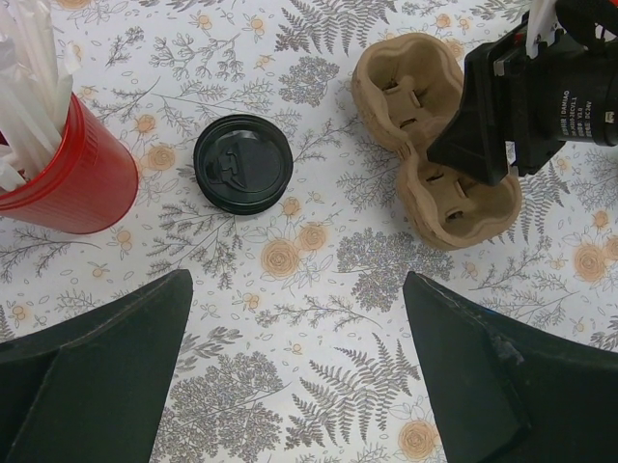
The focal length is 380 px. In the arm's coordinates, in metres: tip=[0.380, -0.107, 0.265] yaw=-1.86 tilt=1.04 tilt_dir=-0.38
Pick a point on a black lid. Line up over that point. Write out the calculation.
Black lid: at (243, 161)
Spot straight below the gripper: (262, 289)
Error right in the picture: about -0.023 m
Error up in the picture: about 0.122 m
Picture right, in the arm's axes = (cos(yaw), sin(yaw)) = (cos(-1.86), sin(-1.86)) = (-0.285, -0.958)
Picture up, in the arm's axes = (-sin(yaw), cos(yaw)) = (0.958, -0.285)
Move = error right * picture right + error up * picture up = -0.023 * (-0.285, -0.958) + 0.122 * (0.958, -0.285) = (0.123, -0.013) m
New position = tip + move = (0.380, -0.107) + (0.123, -0.013) = (0.503, -0.120) m
Length of the move = sqrt(0.123^2 + (-0.013)^2) = 0.124 m
Lined up to begin with (within 0.02 m)? 0.124 >= 0.02, so no
